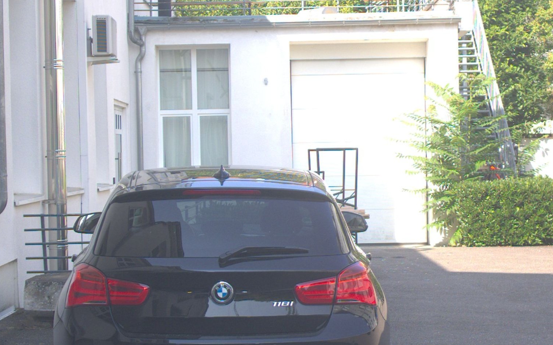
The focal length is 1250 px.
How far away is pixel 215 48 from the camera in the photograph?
22369 millimetres

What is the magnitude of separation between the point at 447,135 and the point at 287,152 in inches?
110

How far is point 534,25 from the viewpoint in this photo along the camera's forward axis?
96.5 ft

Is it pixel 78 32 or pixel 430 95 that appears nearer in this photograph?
pixel 78 32

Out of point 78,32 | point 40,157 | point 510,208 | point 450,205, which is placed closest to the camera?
point 40,157

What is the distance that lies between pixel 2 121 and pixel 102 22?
20.2 ft

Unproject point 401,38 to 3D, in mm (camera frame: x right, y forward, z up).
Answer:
(2184, 21955, 2327)

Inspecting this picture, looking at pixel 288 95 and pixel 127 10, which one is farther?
pixel 288 95

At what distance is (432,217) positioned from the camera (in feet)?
74.5

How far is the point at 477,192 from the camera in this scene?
66.0ft

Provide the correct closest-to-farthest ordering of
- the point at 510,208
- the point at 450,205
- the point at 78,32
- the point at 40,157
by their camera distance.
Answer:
the point at 40,157 → the point at 78,32 → the point at 510,208 → the point at 450,205

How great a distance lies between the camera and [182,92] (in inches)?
894

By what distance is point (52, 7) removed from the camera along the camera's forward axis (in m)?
13.6

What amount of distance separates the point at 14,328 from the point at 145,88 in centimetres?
1145

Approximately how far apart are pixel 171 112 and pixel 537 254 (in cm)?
725

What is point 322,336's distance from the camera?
6019 millimetres

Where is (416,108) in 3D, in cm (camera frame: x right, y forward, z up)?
(254, 2268, 116)

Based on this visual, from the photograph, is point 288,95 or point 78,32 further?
point 288,95

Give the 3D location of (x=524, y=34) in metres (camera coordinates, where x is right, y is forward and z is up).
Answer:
(6.52, 32.96, 3.60)

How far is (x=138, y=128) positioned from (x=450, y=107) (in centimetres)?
545

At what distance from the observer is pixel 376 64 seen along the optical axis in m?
22.7

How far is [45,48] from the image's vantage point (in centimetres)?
1321

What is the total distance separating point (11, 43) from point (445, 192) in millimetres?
12183
